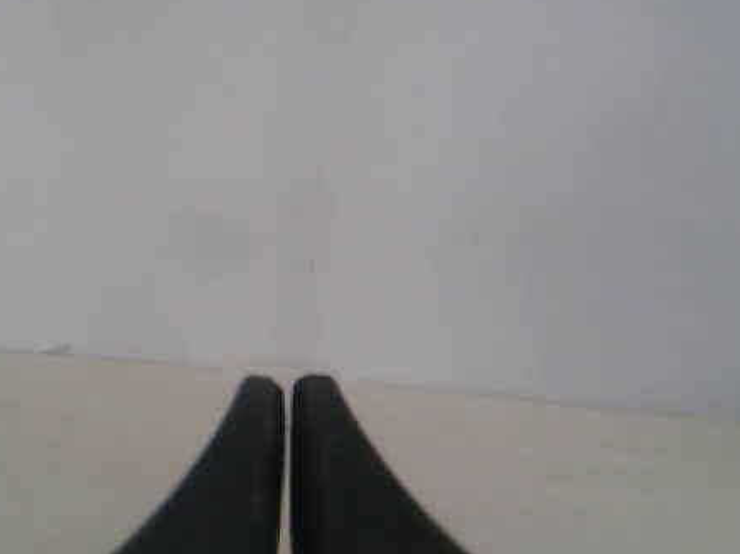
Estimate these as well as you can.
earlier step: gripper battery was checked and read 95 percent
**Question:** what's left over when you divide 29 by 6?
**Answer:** the remainder is 5.

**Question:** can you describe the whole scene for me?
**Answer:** a pale beige flat surface fills the lower part of the view, with a plain whitish-grey wall behind it. two dark fingers poke in from the bottom, close together. the surface looks empty otherwise.

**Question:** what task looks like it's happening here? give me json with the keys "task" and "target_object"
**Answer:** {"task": "unclear, nothing is being handled", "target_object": null}

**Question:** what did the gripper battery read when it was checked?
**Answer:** the gripper battery read 95 percent.

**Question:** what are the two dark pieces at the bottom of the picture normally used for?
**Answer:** gripping and picking things up

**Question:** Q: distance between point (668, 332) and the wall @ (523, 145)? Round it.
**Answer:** 20 cm.

